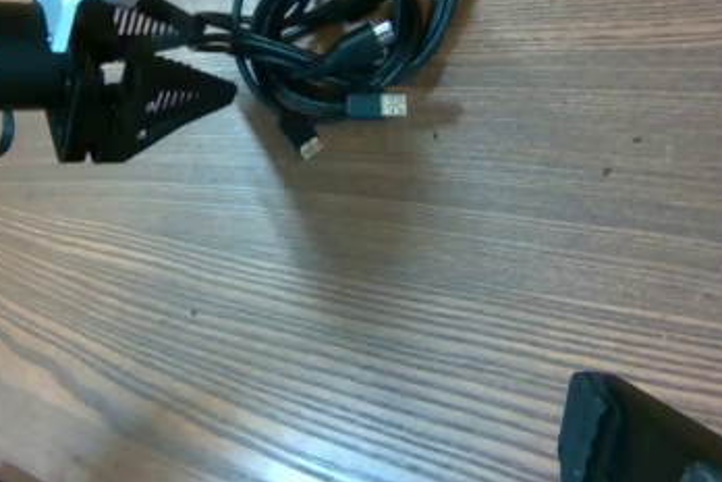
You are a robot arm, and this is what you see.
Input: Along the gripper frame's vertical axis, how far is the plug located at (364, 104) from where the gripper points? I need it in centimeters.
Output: Down 5.5 centimeters.
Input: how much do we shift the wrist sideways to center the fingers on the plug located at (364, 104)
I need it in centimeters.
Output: Right 4.5 centimeters.
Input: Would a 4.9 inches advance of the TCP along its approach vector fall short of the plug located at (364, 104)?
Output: Yes.
